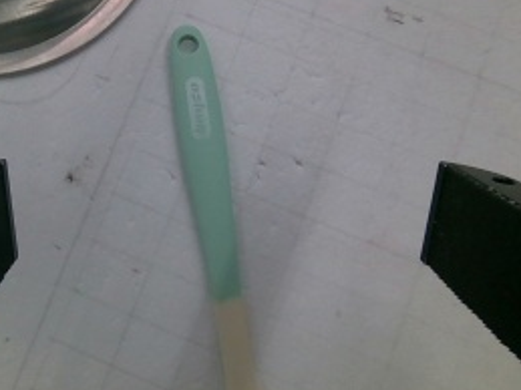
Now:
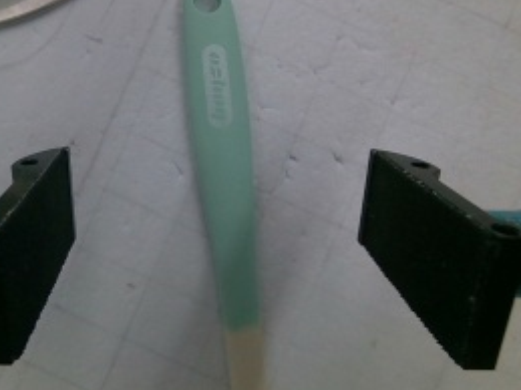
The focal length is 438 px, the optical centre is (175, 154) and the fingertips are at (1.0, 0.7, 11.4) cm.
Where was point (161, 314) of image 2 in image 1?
[161, 294]
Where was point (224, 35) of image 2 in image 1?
[201, 69]
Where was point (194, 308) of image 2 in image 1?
[188, 288]
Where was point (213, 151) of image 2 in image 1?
[196, 159]
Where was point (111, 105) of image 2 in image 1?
[117, 127]
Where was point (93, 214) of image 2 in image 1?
[105, 213]
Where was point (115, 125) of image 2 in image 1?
[120, 143]
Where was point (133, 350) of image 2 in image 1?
[140, 325]
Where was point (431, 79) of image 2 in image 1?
[367, 97]
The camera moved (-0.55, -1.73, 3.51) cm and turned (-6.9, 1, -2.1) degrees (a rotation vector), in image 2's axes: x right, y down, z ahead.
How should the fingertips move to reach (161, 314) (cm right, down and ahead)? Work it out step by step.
Match in image 1: (161, 294)
Lens distortion: small
Without the rotation = (161, 294) rotated by (6.9, -1, 2.1) degrees = (150, 237)
Disparity in y = 237 - 314 = -77 px
Pixels from centre = 237 - 154 = 83 px
Depth = (focal length × move down - pixels from centre × move ahead) / disparity = (438 × (-1.73) - 83 × 3.51) / (-77) = (-757.74 - 291.33) / (-77) = -1049.07 / (-77) = 13.6 cm
Right of the camera = (x - centre x) × depth / focal length = (161 - 175) × 13.6 / 438 = -0.4 cm
Down from the camera = (y - centre y) × depth / focal length = (314 - 154) × 13.6 / 438 = 5.0 cm
From the fingertips = (right, down, depth) - fingertips = (-0.4, 5.0, 13.6) - (1.0, 0.7, 11.4) = (-1.4, 4.3, 2.2) cm
Between the fingers? no
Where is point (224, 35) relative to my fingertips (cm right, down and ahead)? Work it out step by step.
Match in image 1: (201, 69)
Lens distortion: small
Without the rotation = (201, 69) rotated by (6.9, -1, 2.1) degrees = (198, 14)
Disparity in x = 198 - 224 = -26 px
Pixels from centre = 198 - 175 = 23 px
Depth = (focal length × move right - pixels from centre × move ahead) / disparity = (438 × (-0.55) - 23 × 3.51) / (-26) = (-240.9 - 80.73) / (-26) = -321.63 / (-26) = 12.4 cm
Right of the camera = (x - centre x) × depth / focal length = (224 - 175) × 12.4 / 438 = 1.4 cm
Down from the camera = (y - centre y) × depth / focal length = (35 - 154) × 12.4 / 438 = -3.4 cm
From the fingertips = (right, down, depth) - fingertips = (1.4, -3.4, 12.4) - (1.0, 0.7, 11.4) = (0.4, -4.1, 1.0) cm
Between the fingers? no
